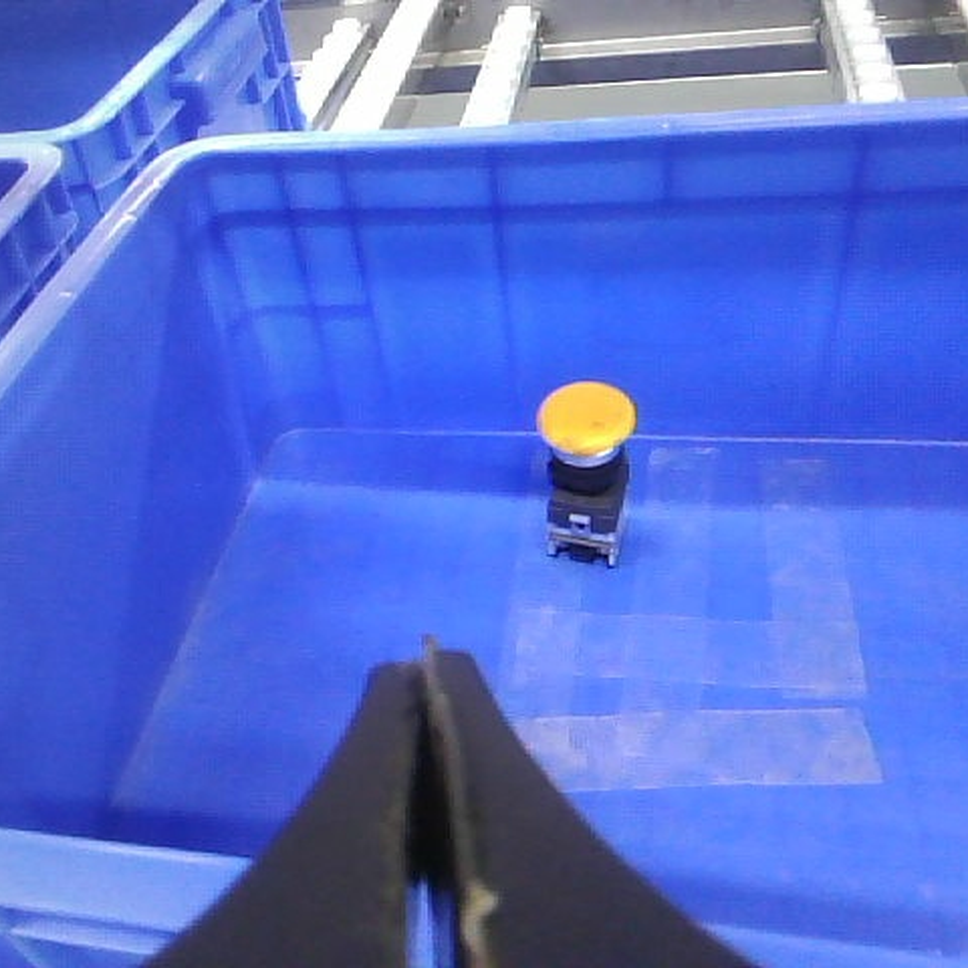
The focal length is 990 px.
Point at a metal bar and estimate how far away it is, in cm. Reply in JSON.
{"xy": [513, 49], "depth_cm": 92.6}
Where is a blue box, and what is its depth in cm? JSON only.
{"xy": [243, 462], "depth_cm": 49.4}
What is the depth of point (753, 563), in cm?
42.8
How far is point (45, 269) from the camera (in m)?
0.431
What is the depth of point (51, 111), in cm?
79.9
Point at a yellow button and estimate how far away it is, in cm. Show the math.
Pixel: (583, 418)
Edges: (537, 419), (636, 419)
Size in the image = 636 - 537 = 99 px
Real size ≈ 3.8 cm
Depth = focal length × real size / size in the image = 990 × 3.8 / 99 = 38.0 cm
